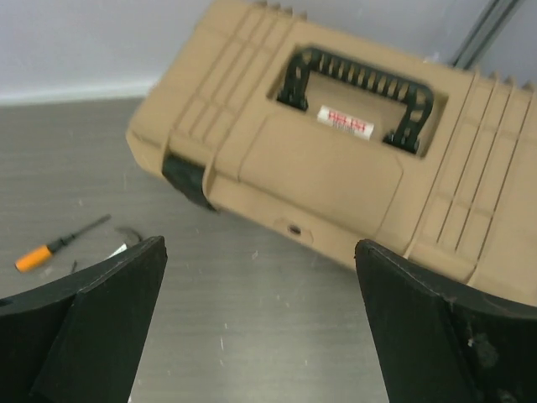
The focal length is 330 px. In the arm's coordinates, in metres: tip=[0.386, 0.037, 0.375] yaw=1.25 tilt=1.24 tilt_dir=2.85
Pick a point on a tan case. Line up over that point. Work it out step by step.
Tan case: pixel (315, 174)
Going straight down, the gripper lands at: (281, 303)
Offset right in the picture ≈ 0.041 m
Offset up in the picture ≈ 0.103 m
Picture right, in the arm's axes = (cos(yaw), sin(yaw)) = (cos(1.25), sin(1.25)) = (0.315, 0.949)
Picture up, in the arm's axes = (-sin(yaw), cos(yaw)) = (-0.949, 0.315)
Move = offset right × picture right + offset up × picture up = 0.041 × (0.315, 0.949) + 0.103 × (-0.949, 0.315) = (-0.085, 0.071) m
Target = tip + move = (0.386, 0.037) + (-0.085, 0.071) = (0.301, 0.108) m
Length of the move = √((-0.085)² + 0.071²) = 0.111 m
Lined up already (within 0.02 m)? 0.111 ≥ 0.02, so no
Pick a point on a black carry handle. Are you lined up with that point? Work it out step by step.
Black carry handle: pixel (404, 90)
Going straight down, the gripper lands at: (281, 303)
Offset right in the picture ≈ 0.121 m
Offset up in the picture ≈ 0.166 m
Picture right, in the arm's axes = (cos(yaw), sin(yaw)) = (cos(1.25), sin(1.25)) = (0.315, 0.949)
Picture up, in the arm's axes = (-sin(yaw), cos(yaw)) = (-0.949, 0.315)
Move = offset right × picture right + offset up × picture up = 0.121 × (0.315, 0.949) + 0.166 × (-0.949, 0.315) = (-0.119, 0.167) m
Target = tip + move = (0.386, 0.037) + (-0.119, 0.167) = (0.267, 0.204) m
Length of the move = √((-0.119)² + 0.167²) = 0.205 m
Lined up (within 0.02 m)? 0.205 ≥ 0.02, so no
